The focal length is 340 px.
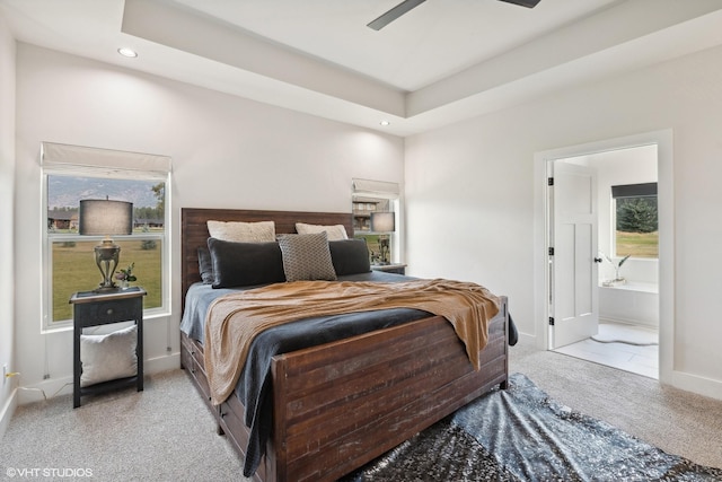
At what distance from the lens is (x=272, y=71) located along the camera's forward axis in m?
3.09

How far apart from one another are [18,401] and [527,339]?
443 centimetres

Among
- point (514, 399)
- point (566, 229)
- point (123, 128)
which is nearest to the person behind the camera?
point (514, 399)

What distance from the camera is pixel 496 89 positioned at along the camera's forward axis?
131 inches

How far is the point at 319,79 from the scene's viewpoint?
3422 millimetres

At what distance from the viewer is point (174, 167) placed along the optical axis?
123 inches

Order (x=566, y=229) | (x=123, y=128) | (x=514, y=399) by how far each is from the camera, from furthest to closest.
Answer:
(x=566, y=229) → (x=123, y=128) → (x=514, y=399)

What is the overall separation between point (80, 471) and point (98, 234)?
1.48 metres

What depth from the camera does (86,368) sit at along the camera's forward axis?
2.46 metres

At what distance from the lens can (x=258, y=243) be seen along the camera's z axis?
3.02 m

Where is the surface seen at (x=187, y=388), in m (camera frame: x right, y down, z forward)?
(-1.37, 1.17, 2.68)

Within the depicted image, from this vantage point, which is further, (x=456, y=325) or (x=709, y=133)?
(x=709, y=133)

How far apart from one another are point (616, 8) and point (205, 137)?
11.7ft

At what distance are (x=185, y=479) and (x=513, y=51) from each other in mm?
3979

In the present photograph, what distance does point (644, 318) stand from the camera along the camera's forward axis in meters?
4.44

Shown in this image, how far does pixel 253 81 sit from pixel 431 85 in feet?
6.47

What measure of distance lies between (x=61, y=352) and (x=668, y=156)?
5017mm

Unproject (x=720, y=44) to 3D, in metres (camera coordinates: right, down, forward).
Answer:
(2.63, -1.44, 2.49)

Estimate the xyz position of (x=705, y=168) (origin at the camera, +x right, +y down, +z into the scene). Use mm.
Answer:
(2601, -545, 2568)

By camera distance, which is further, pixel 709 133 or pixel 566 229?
pixel 566 229

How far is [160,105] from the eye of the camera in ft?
10.0

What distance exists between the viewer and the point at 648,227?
17.3ft

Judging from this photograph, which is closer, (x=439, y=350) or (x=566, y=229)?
(x=439, y=350)
